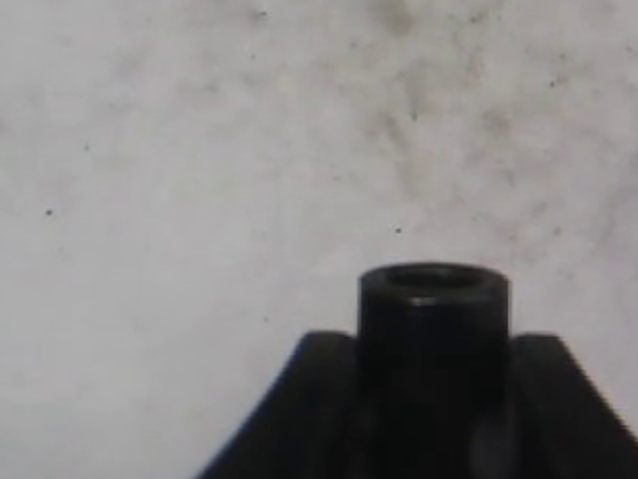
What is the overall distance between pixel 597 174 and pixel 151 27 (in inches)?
6.27

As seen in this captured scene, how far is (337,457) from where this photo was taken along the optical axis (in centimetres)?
9.8

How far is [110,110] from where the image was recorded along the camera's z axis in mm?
329

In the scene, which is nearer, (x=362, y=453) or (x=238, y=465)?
(x=238, y=465)

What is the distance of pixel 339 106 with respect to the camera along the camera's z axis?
1.106 ft

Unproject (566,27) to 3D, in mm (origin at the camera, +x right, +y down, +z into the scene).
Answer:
(87, -75, 347)

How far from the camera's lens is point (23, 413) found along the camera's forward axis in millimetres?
324

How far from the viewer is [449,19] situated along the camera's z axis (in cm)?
34.2

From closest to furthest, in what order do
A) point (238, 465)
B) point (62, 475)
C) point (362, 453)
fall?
point (238, 465), point (362, 453), point (62, 475)

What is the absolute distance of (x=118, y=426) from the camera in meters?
0.326

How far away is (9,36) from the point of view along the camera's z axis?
32.6 centimetres

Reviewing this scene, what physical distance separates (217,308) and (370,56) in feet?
0.317

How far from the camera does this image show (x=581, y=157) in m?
0.346

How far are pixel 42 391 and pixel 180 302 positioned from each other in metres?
0.047

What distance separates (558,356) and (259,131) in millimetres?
235

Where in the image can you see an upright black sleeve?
(432, 432)

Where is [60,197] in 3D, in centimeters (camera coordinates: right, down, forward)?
(-7.9, -1.4, 32.6)

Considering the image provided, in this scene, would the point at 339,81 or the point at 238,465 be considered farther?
the point at 339,81
